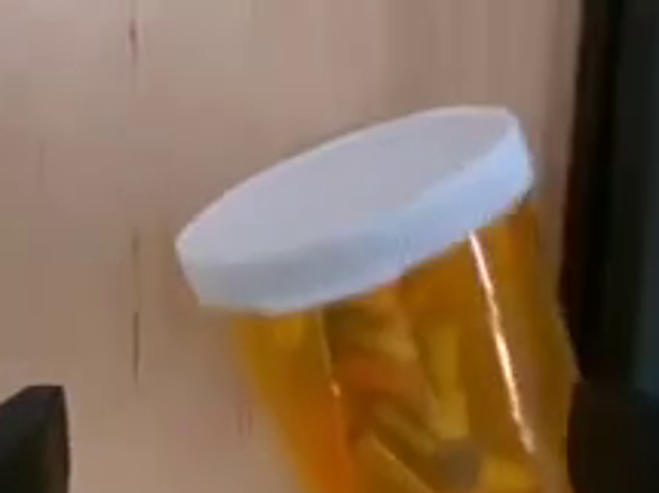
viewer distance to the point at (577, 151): 6.1 inches
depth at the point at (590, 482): 4.1 inches
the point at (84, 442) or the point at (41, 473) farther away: The point at (84, 442)
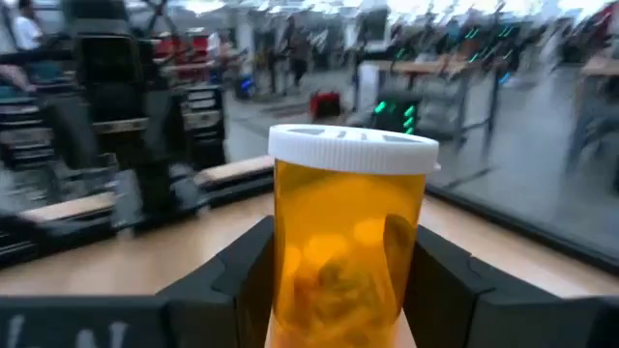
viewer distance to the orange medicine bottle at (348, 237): 3.0 inches
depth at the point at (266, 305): 3.1 inches
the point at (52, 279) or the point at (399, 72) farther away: The point at (399, 72)
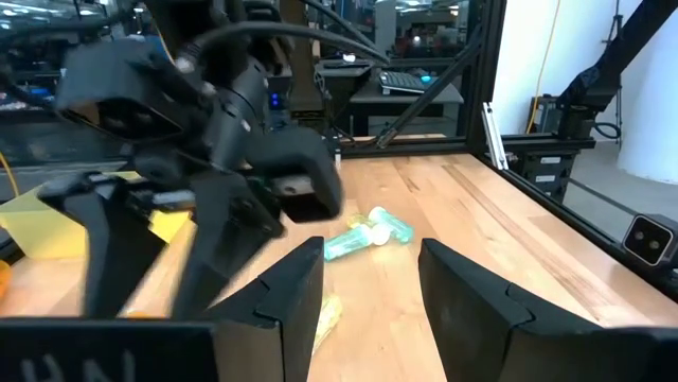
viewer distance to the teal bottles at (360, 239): 17.4 inches
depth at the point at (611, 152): 147.7 inches
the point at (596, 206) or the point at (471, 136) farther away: The point at (596, 206)
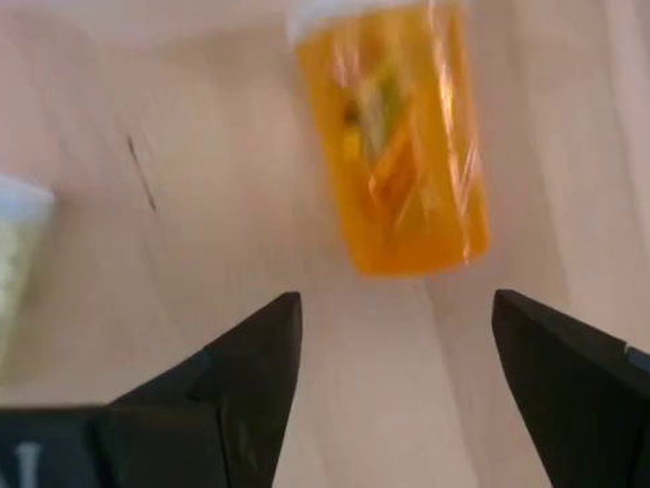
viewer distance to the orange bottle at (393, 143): 4.0 inches
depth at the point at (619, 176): 5.5 inches
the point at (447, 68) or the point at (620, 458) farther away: The point at (447, 68)
